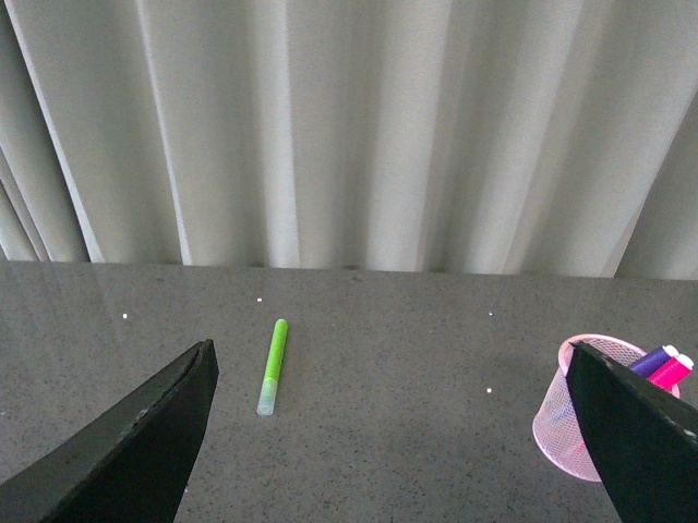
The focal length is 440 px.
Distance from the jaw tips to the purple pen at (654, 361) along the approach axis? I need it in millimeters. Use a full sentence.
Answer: The approach depth from the fingertips to the purple pen at (654, 361) is about 174 mm.
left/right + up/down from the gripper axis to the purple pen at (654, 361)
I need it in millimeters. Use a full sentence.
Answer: To line the gripper up with the purple pen at (654, 361) in its own frame, it should move 228 mm right and 160 mm down.
